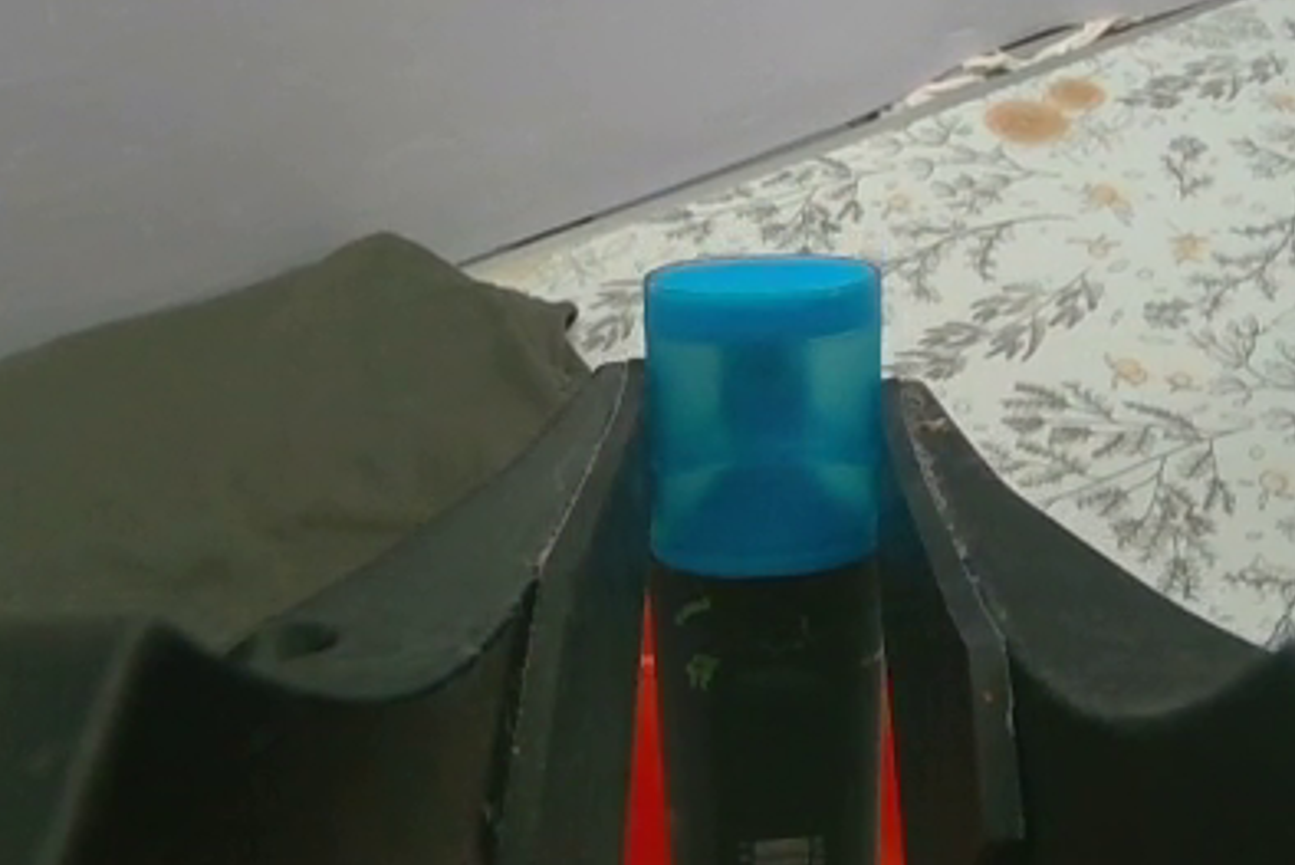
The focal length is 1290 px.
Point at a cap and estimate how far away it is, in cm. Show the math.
Location: (760, 340)
Opposite edges: (650, 419), (880, 415)
Size in pixels = sqrt((880 - 650)**2 + (419 - 415)**2) = 230 px
Physical size ~ 2.3 cm
Depth = focal length * physical size / size in pixels = 1290 * 2.3 / 230 = 12.9 cm
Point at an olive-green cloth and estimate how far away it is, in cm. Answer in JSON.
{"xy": [192, 465], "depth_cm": 40.3}
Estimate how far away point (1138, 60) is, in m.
0.684
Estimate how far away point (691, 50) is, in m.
0.586
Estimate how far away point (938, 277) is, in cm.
53.5
